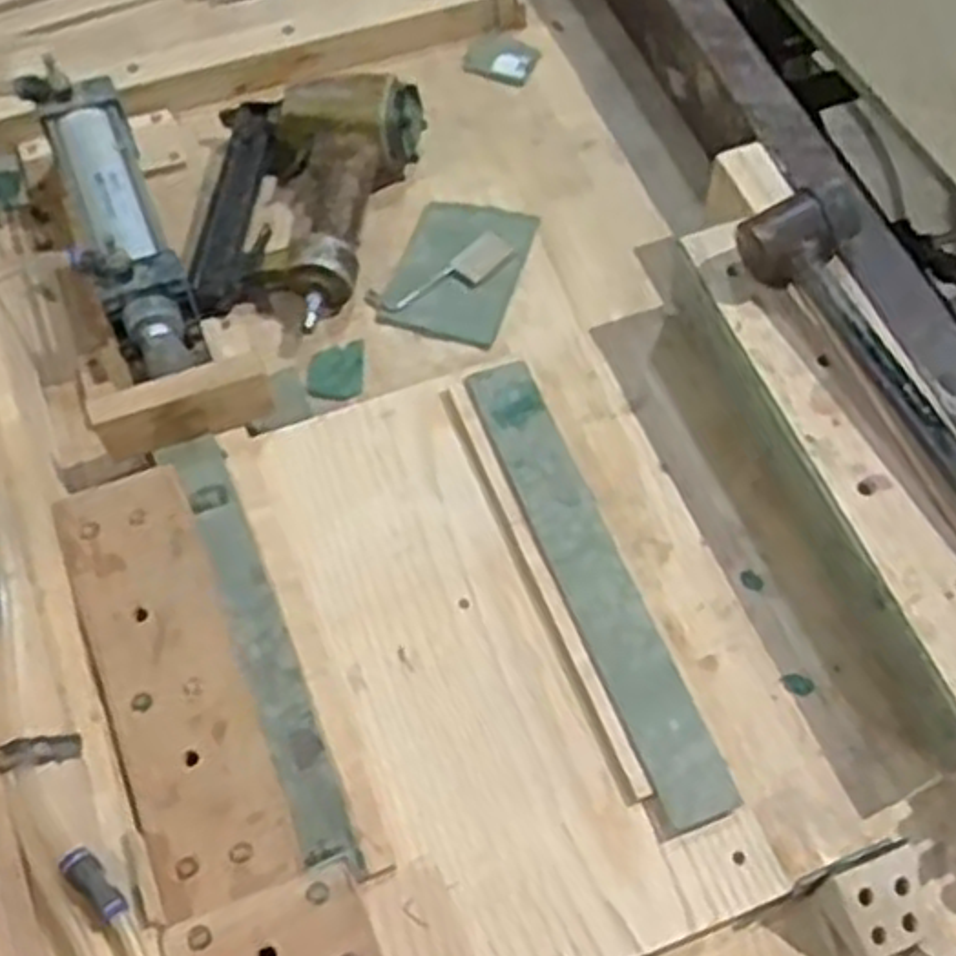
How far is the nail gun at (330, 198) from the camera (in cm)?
88.2
